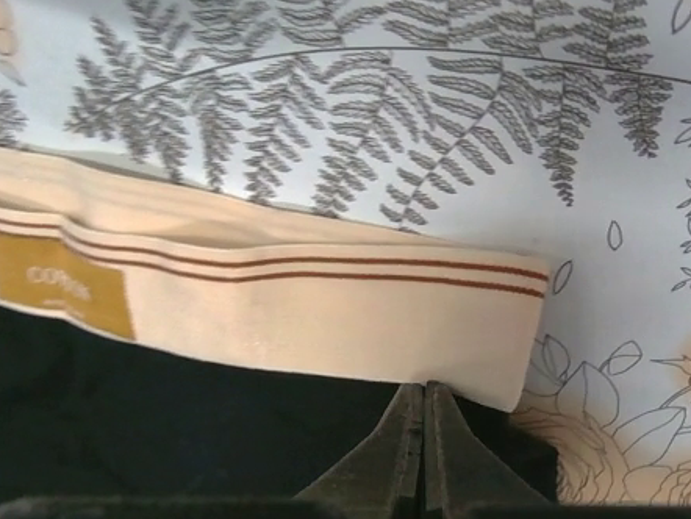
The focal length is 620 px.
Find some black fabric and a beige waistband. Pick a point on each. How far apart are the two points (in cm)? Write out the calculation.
Black fabric: pixel (46, 407), depth ≈ 21.2 cm
Beige waistband: pixel (188, 272), depth ≈ 16.6 cm
Gap across the image ≈ 8.1 cm
Depth gap = 21.2 − 16.6 = 4.6 cm
Distance = √(gap across the image² + depth gap²) = √(8.1² + 4.6²) = 9.3 cm
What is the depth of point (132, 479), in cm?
20.8
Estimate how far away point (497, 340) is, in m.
0.147
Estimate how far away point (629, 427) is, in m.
0.150
